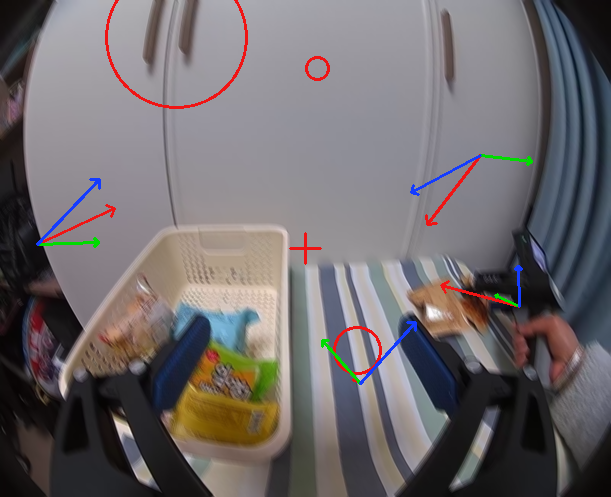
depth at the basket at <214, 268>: 36.3 centimeters.
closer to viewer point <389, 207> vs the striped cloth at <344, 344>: The striped cloth at <344, 344>.
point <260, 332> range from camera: 30.4 centimeters.
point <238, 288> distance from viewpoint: 38.0 centimeters.
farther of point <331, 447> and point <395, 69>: Point <395, 69>.
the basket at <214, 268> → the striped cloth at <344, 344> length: 23.1 centimeters.
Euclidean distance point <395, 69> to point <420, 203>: 26.0 centimeters.
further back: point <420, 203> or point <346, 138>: Point <420, 203>.
